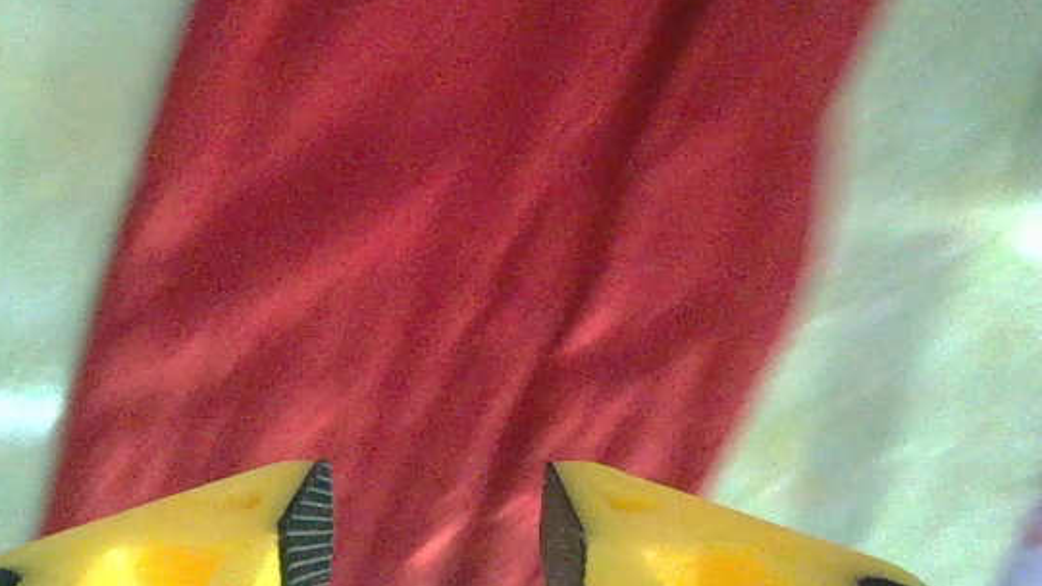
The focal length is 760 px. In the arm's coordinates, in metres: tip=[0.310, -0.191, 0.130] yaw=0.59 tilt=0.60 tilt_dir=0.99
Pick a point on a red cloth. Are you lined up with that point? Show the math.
Red cloth: pixel (470, 214)
Where the gripper would land, going straight down: (197, 227)
Offset right in the image ≈ 0.079 m
Offset up in the image ≈ -0.008 m
Image right, in the arm's axes = (cos(yaw), sin(yaw)) = (cos(0.59), sin(0.59)) = (0.831, 0.556)
Image up, in the arm's axes = (-sin(yaw), cos(yaw)) = (-0.556, 0.831)
Move = offset right · image right + offset up · image up = 0.079 · (0.831, 0.556) + (-0.008) · (-0.556, 0.831) = (0.070, 0.037) m
Goal = tip + move = (0.310, -0.191) + (0.070, 0.037) = (0.380, -0.154) m
Distance to move = √(0.070² + 0.037²) = 0.079 m
Lined up (within 0.02 m)? 0.079 ≥ 0.02, so no
